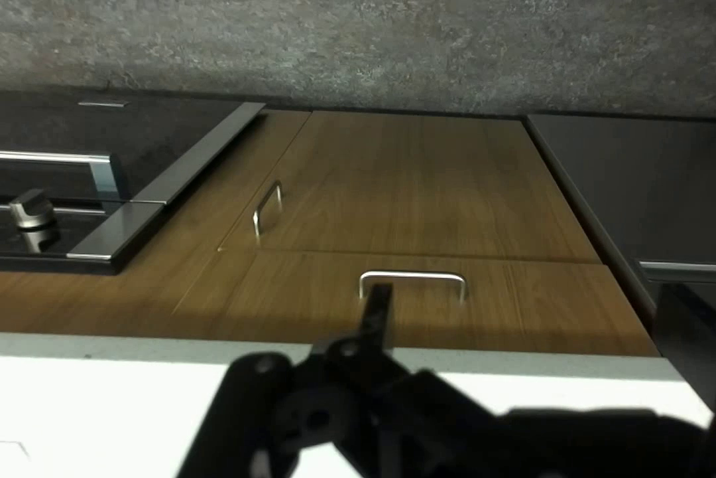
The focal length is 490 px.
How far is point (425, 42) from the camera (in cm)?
106.4
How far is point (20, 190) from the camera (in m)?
0.635
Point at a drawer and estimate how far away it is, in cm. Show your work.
Location: (269, 296)
Opposite edges: (188, 293), (632, 310)
Apparent span = sqrt((632 - 188)**2 + (310 - 293)**2) = 444 px
Actual span ~ 43.9 cm
Depth = focal length * actual span / apparent span = 490 * 43.9 / 444 = 48.4 cm
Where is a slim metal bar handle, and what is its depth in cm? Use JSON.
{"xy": [275, 188], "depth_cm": 66.8}
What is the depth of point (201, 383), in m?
0.397
